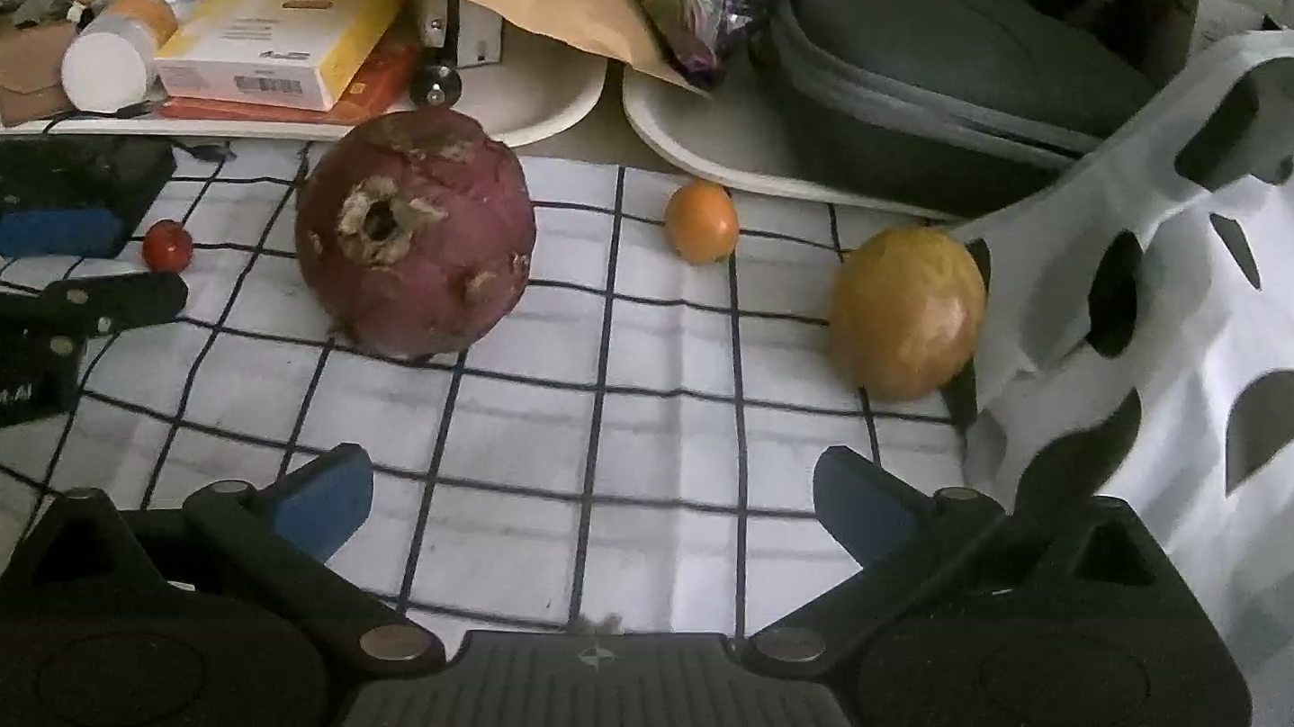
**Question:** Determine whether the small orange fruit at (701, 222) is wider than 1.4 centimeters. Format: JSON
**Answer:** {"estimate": true}

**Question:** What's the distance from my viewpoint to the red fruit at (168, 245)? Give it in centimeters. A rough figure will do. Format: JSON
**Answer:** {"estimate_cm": 22}

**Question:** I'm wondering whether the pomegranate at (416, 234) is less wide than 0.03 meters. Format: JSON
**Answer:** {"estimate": false}

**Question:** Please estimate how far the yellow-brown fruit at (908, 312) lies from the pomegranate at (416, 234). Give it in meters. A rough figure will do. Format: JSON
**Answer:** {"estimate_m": 0.15}

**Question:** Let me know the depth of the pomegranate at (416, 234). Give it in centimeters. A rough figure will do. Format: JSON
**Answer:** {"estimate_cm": 17}

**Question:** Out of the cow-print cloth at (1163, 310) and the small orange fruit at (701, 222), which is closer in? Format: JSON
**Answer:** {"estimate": "cow-print cloth"}

